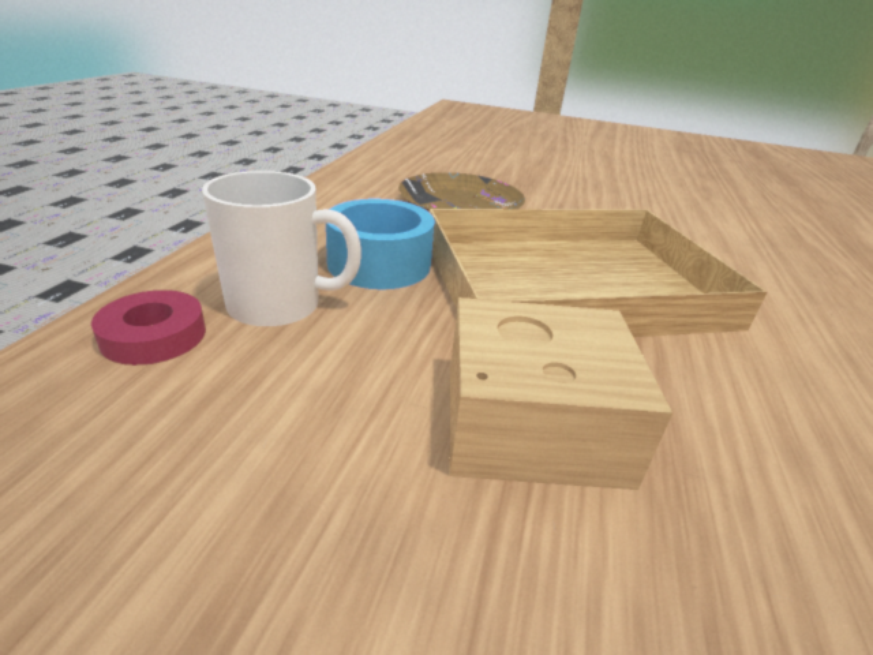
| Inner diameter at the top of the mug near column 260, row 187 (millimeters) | 72 |
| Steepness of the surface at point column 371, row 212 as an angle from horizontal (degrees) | 90 |
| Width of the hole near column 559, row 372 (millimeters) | 18 |
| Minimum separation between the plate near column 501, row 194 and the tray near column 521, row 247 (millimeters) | 32 |
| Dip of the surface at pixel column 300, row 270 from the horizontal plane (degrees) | 88 |
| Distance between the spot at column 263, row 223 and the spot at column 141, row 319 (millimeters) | 124 |
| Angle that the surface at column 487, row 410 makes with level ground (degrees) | 90 |
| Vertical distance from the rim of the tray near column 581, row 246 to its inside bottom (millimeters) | 37 |
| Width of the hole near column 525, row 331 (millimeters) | 34 |
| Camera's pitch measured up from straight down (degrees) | 57 |
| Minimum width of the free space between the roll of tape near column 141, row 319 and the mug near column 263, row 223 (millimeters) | 20 |
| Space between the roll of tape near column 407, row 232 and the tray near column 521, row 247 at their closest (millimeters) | 7 |
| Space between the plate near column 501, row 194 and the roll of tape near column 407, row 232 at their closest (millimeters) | 68 |
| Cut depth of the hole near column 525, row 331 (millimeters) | 4 |
